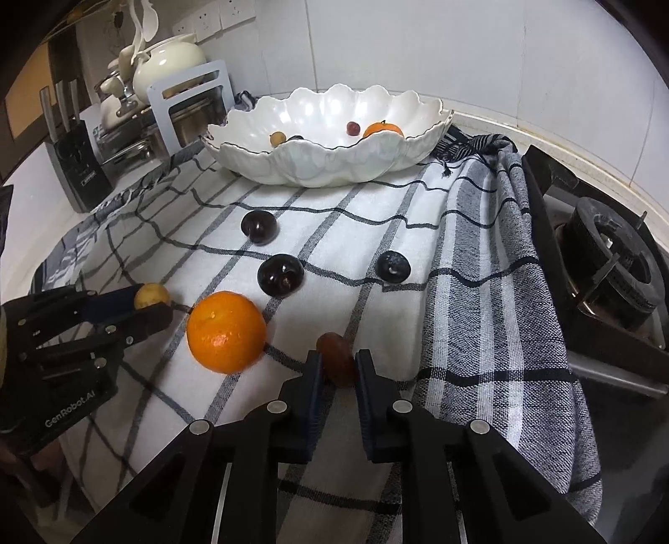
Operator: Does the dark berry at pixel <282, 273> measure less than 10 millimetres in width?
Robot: No
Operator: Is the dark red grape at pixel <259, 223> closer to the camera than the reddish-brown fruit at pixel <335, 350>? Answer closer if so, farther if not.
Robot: farther
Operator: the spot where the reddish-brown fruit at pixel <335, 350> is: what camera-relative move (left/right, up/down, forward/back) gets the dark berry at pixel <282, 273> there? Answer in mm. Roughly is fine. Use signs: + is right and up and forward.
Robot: (31, -38, -30)
